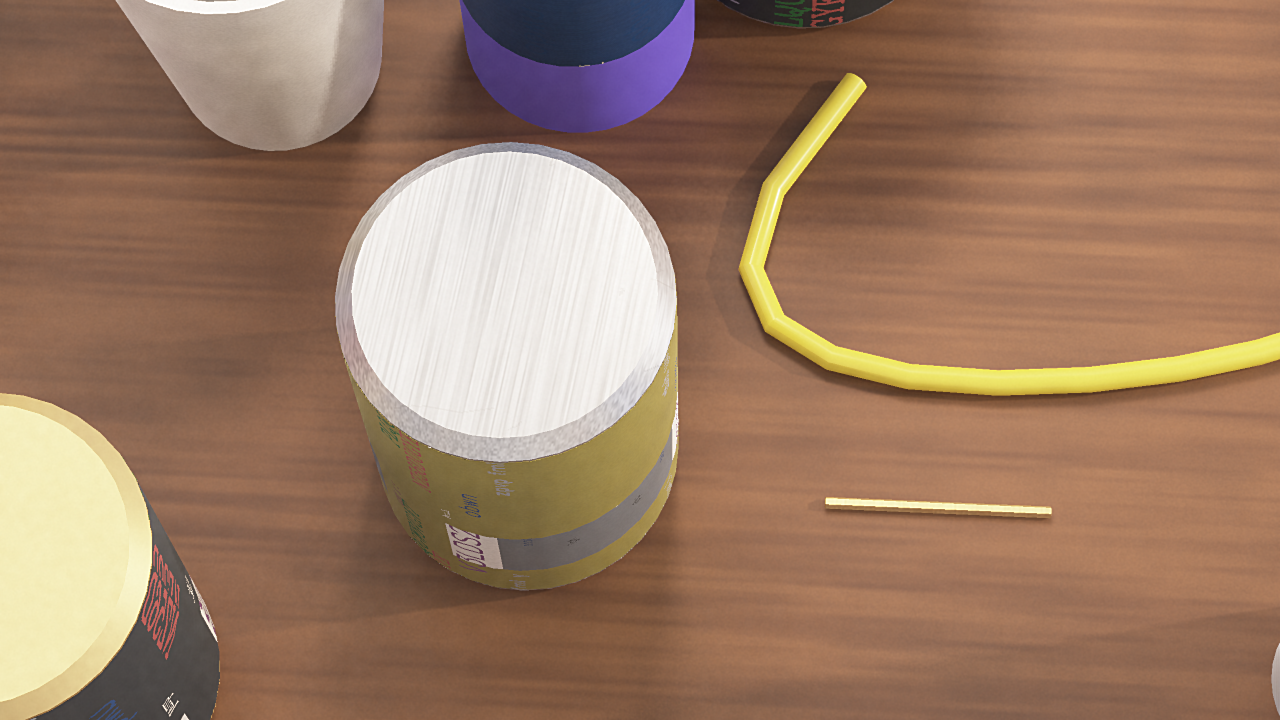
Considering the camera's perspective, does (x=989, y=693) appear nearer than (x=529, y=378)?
No

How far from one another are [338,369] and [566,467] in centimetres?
12.6

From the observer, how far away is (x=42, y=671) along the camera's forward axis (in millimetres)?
644

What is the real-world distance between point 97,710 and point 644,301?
14.6 cm

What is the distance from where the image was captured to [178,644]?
2.278ft

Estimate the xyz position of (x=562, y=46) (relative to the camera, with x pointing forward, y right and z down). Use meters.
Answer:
(0.755, -0.019, -0.076)

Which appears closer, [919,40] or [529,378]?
[529,378]

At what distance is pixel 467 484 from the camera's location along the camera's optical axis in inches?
26.80

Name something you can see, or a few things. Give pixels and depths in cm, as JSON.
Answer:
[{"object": "can", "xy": [515, 362], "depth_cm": 66.5}]

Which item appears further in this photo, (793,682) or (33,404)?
(793,682)

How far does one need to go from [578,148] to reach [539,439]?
15.8 cm

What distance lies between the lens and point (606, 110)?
79.2 cm

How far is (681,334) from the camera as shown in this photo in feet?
2.57

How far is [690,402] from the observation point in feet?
2.55

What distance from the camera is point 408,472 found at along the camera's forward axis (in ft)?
2.28

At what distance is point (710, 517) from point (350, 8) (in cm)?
15.2

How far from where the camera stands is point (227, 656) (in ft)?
2.49

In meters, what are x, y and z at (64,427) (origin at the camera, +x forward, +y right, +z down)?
(0.662, -0.122, 0.014)
